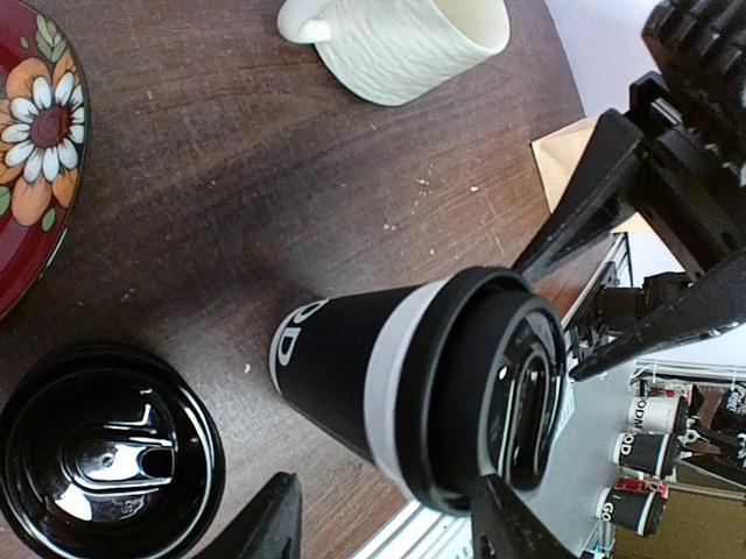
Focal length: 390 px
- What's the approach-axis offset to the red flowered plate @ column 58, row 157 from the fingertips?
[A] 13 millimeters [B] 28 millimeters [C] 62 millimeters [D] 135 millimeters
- C
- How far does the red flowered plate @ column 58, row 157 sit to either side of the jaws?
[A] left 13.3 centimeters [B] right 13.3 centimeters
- A
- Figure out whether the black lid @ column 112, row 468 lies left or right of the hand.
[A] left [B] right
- A
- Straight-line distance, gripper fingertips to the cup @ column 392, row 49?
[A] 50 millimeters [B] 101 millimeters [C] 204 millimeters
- C
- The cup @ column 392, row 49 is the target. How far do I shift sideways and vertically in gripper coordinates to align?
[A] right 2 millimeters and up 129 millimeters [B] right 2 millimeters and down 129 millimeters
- A
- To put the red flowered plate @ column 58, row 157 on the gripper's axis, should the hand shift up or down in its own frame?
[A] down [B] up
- B
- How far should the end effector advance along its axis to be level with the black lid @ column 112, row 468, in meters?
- 0.012 meters
